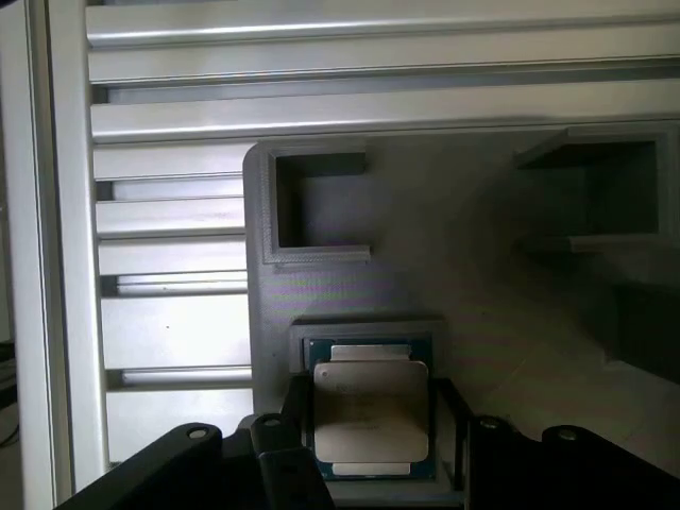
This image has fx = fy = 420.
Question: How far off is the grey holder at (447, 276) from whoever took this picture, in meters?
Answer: around 0.163 m

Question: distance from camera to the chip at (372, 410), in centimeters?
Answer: around 14.9 cm

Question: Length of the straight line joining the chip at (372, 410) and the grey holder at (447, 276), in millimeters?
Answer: around 58 mm

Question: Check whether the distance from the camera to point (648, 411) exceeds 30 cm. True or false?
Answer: false

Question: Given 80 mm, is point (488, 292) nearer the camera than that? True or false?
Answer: false

